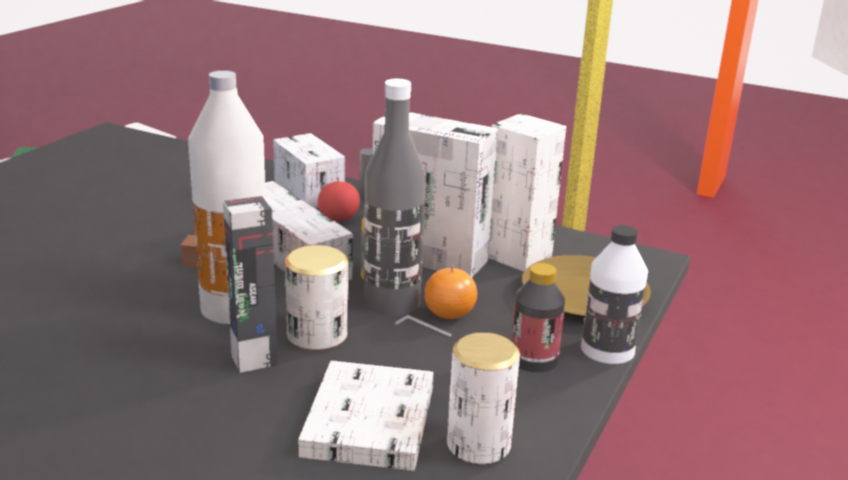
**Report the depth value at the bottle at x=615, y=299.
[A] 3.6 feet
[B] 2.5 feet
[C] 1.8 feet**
[A]

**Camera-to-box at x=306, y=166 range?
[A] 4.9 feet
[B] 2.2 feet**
[A]

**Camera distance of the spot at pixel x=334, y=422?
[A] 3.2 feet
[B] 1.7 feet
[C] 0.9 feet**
[A]

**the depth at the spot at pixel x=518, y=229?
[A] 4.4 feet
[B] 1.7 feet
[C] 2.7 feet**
[A]

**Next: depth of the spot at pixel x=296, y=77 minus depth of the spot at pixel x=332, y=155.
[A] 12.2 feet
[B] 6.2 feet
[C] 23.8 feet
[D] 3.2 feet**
[A]

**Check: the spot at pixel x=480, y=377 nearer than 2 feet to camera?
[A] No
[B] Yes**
[A]

